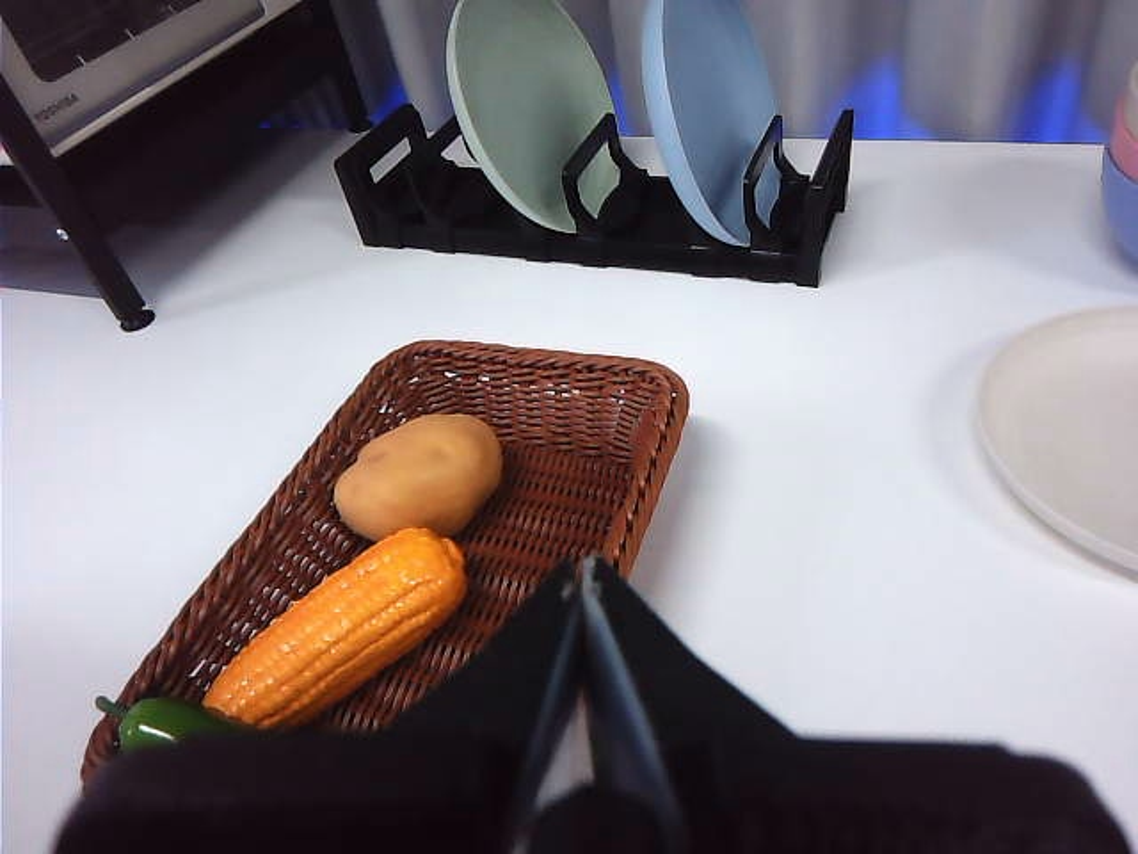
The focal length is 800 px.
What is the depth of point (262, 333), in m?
0.65
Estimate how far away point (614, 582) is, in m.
0.12
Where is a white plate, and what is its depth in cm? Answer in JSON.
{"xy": [1067, 429], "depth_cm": 44.9}
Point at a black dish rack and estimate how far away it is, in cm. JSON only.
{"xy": [617, 209], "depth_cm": 66.6}
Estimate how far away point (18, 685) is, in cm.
42.8
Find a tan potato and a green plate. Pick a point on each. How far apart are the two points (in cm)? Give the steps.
Tan potato: pixel (422, 474), depth ≈ 40.1 cm
Green plate: pixel (525, 98), depth ≈ 64.6 cm
Difference in the image plane ≈ 28.9 cm
Depth difference = 64.6 − 40.1 = 24.5 cm
Straight-line distance = √(difference in the image plane² + depth difference²) = √(28.9² + 24.5²) = 37.9 cm
